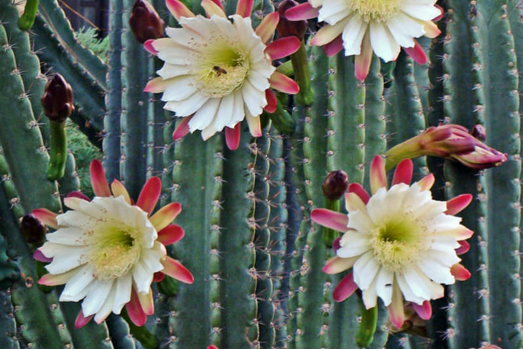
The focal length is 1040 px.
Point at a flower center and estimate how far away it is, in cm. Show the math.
Location: (397, 242)
Edges: (379, 262), (418, 221)
Size in the image = √((418 − 379)² + (262 − 221)²) = 57 px
Real size ≈ 5.0 cm
Depth = focal length × real size / size in the image = 1040 × 5.0 / 57 = 91.2 cm
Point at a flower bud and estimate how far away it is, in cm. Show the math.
Location: (57, 99)
Edges: (56, 74), (59, 121)
Size in the image = √((59 − 56)² + (121 − 74)²) = 47 px
Real size ≈ 4.2 cm
Depth = focal length × real size / size in the image = 1040 × 4.2 / 47 = 92.9 cm
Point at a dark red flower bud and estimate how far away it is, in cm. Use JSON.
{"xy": [145, 21], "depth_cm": 95.2}
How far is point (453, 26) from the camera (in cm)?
108.4
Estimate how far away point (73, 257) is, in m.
0.937
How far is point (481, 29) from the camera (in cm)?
108.2
